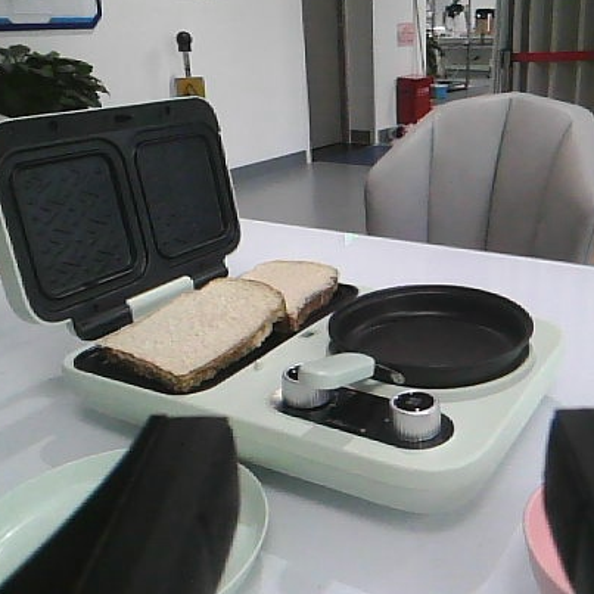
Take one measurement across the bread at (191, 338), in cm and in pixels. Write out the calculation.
Real size ≈ 13.3 cm
Edges: (134, 370), (276, 292)
Apparent size = √((276 − 134)² + (370 − 292)²) = 162 px
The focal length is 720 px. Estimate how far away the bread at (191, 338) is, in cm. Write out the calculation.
Depth = focal length × real size / apparent size = 720 × 13.3 / 162 = 59.1 cm
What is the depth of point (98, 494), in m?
0.090
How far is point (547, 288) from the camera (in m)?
0.866
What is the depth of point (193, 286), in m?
0.716
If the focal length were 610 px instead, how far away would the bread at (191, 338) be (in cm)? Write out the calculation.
Depth = focal length × real size / apparent size = 610 × 13.3 / 162 = 50.1 cm
